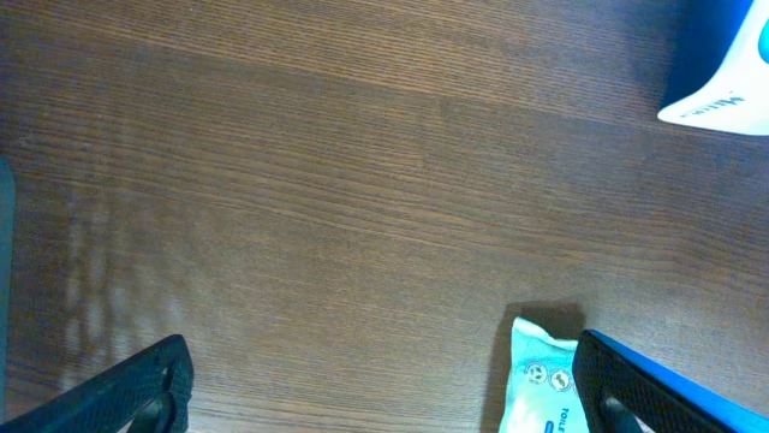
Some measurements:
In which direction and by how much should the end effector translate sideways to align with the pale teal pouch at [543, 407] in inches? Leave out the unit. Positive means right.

4.3

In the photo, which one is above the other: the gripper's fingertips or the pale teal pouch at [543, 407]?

the gripper's fingertips

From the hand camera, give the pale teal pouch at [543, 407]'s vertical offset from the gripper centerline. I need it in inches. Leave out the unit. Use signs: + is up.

-6.4

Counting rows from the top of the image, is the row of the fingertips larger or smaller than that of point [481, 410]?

smaller

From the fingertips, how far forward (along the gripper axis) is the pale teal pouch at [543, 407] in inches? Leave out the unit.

4.4

